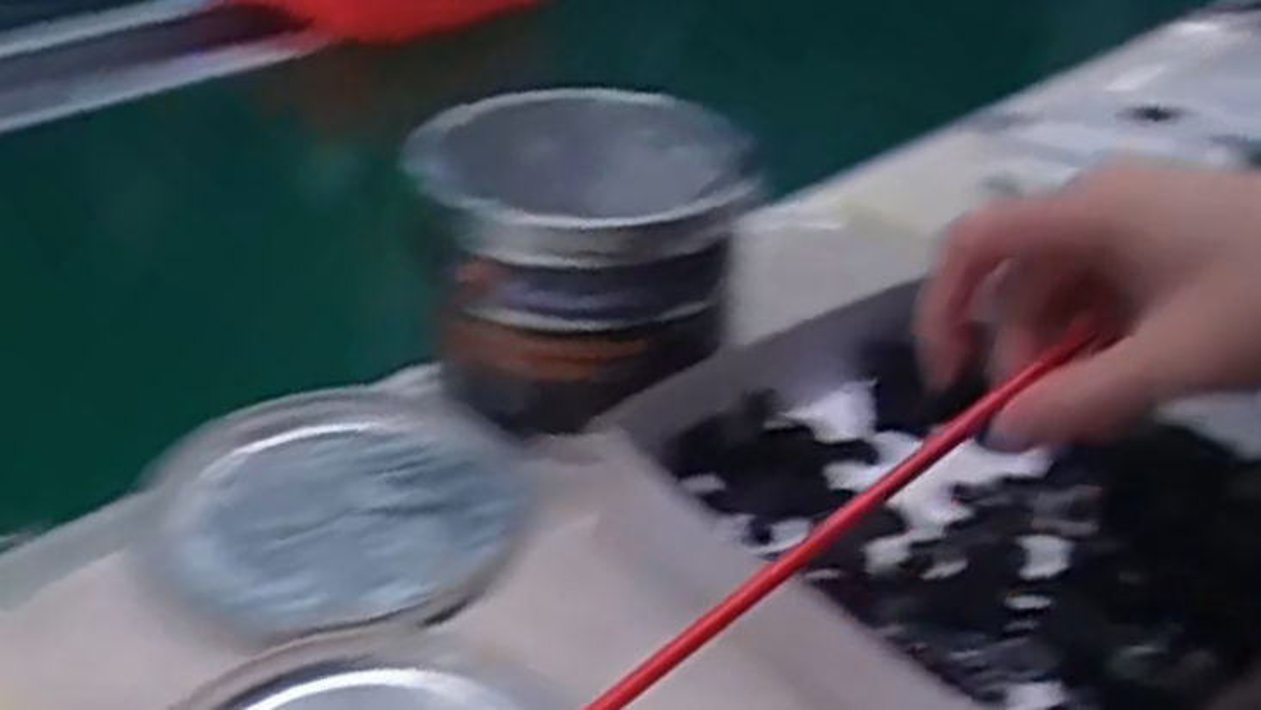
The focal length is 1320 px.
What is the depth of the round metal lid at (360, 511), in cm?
47.1
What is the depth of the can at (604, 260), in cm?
52.9
